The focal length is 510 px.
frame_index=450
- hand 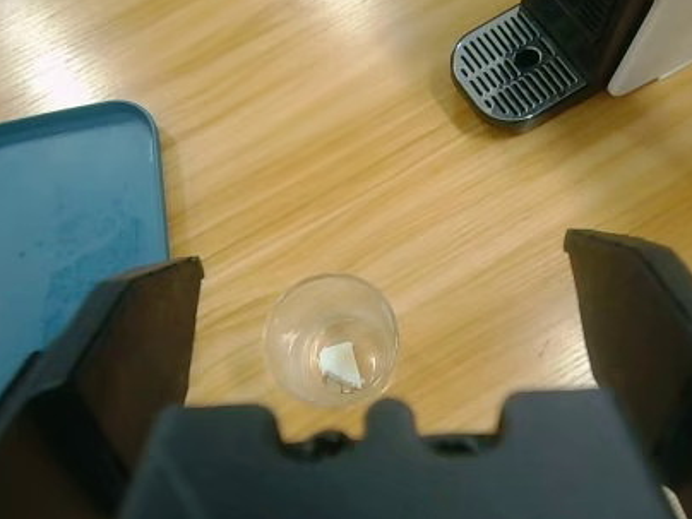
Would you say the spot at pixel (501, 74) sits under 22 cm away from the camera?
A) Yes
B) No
B

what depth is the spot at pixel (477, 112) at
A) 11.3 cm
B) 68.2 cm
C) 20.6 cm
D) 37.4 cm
D

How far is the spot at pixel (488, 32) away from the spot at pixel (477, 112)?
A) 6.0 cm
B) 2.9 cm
A

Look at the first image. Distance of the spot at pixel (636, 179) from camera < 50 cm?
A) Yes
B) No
A

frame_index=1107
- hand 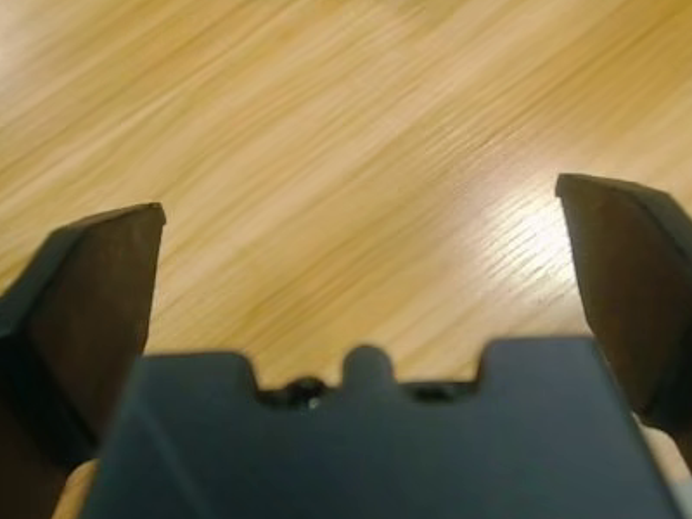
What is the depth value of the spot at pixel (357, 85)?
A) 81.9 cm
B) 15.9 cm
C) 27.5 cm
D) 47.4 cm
C

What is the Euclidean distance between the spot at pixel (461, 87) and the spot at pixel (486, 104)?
1.7 cm

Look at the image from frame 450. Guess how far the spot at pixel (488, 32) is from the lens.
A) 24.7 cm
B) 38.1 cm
B

